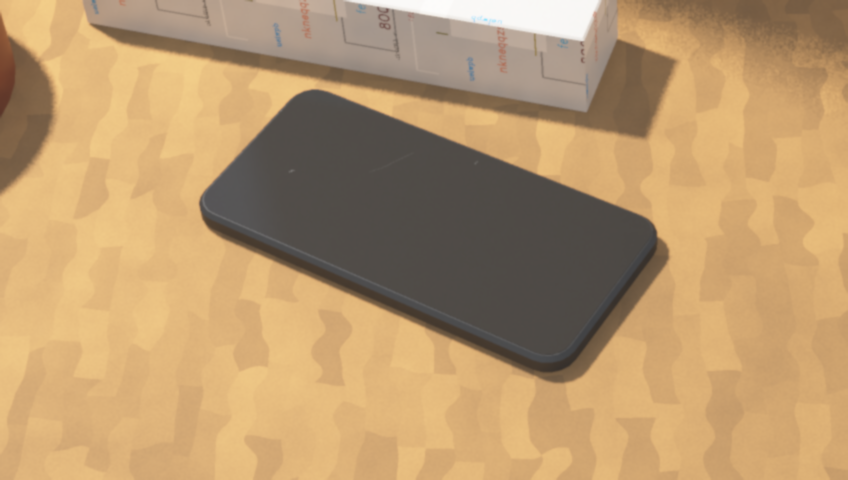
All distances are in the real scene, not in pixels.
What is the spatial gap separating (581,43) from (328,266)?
120mm

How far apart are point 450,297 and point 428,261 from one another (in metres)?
0.02

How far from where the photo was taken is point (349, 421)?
708 mm

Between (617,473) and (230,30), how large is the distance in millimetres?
245

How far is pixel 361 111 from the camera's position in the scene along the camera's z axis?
31.22 inches

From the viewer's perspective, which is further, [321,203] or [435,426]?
[321,203]

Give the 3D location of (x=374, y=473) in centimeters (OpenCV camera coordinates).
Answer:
(-1.6, 7.3, 69.3)

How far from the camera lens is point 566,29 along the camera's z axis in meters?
0.77

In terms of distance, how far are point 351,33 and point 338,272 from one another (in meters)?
0.11

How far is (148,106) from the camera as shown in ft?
2.68

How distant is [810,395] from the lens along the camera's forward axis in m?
0.70

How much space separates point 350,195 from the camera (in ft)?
2.51

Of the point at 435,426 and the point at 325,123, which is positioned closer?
the point at 435,426

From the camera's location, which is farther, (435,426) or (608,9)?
(608,9)

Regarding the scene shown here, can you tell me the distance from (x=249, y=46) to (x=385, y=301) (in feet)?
0.46

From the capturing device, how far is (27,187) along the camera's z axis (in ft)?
2.60

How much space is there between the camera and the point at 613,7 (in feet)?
2.63

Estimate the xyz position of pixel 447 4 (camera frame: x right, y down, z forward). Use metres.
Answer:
(0.008, -0.084, 0.786)

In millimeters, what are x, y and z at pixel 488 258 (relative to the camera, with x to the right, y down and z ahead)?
(22, 6, 740)

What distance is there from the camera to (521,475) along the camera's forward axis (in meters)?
0.69

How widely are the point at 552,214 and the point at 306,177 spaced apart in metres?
0.09
